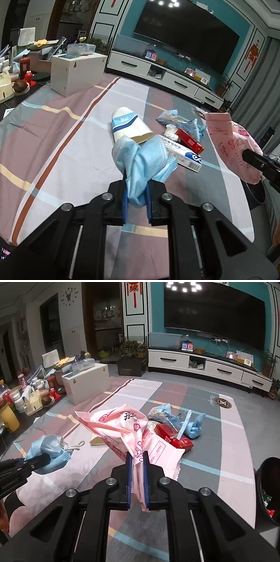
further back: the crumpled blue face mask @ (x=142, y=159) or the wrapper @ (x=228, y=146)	The wrapper.
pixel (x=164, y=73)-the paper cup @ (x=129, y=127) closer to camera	The paper cup @ (x=129, y=127).
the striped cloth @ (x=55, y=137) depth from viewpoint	236 mm.
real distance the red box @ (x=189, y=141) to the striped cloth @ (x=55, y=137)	323 mm.
